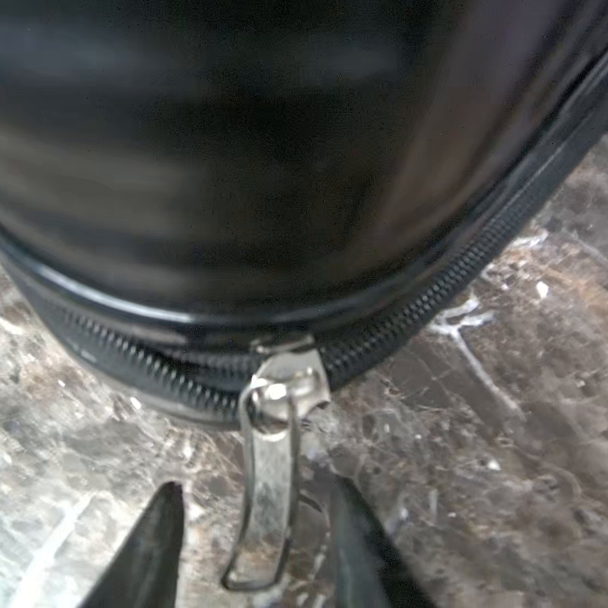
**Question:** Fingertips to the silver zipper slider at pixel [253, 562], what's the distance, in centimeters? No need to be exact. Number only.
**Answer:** 6

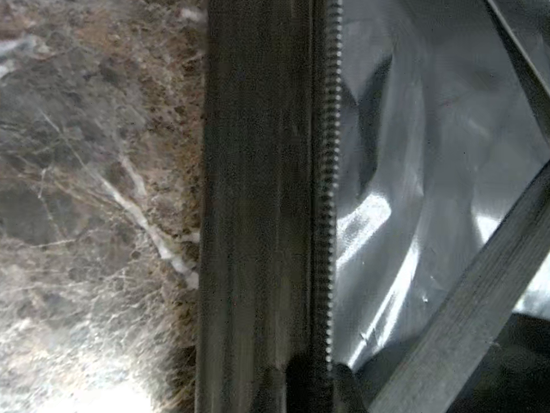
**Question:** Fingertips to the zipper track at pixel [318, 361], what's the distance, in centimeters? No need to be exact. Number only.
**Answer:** 2

